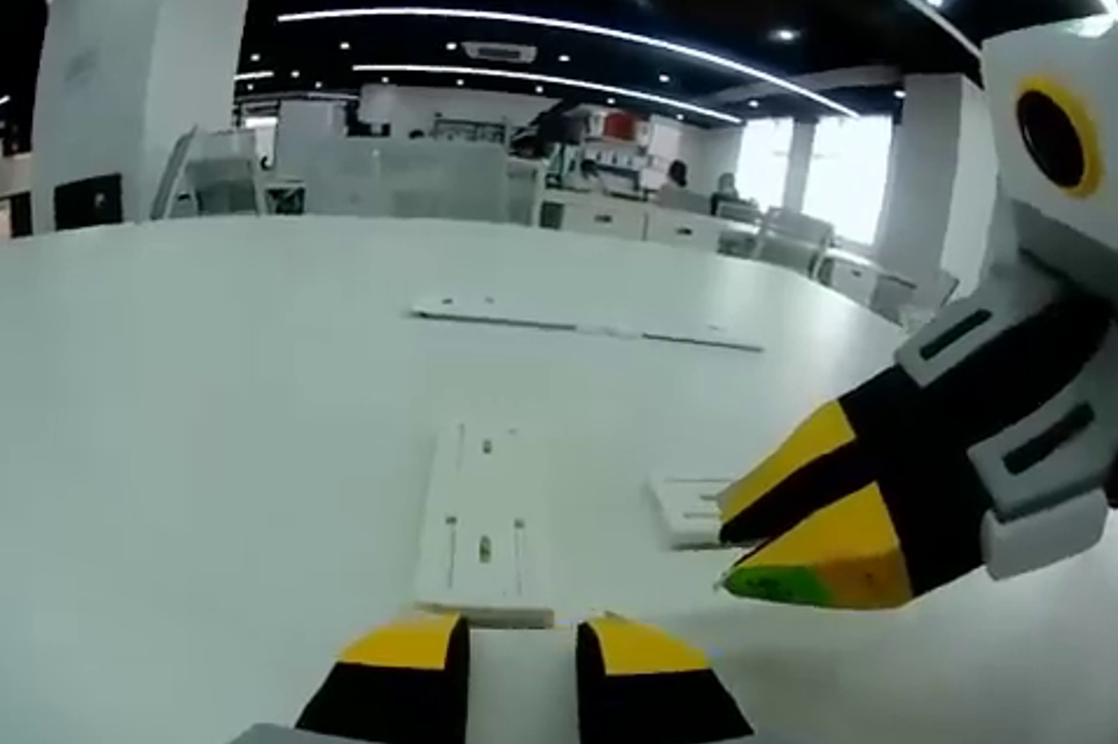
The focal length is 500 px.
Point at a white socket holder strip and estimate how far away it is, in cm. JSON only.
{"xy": [482, 560], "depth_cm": 14.7}
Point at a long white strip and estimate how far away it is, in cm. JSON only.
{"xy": [419, 69], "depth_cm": 469.3}
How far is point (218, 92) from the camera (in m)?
2.18
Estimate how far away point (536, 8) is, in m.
3.72
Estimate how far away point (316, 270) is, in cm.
45.3
